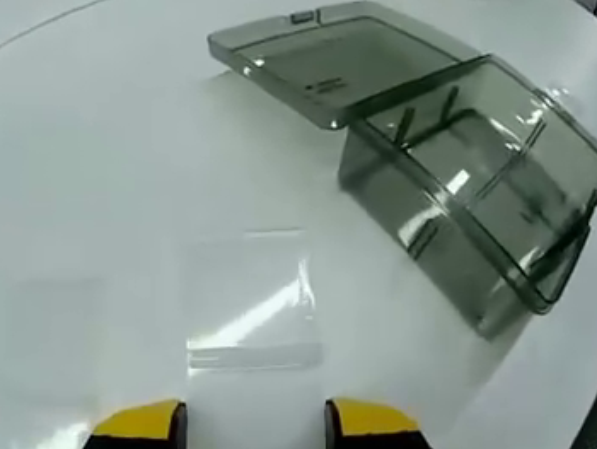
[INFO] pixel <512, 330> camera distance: 147 mm
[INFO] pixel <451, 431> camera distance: 120 mm
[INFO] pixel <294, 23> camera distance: 231 mm
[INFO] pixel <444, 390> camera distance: 129 mm
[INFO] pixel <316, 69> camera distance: 198 mm
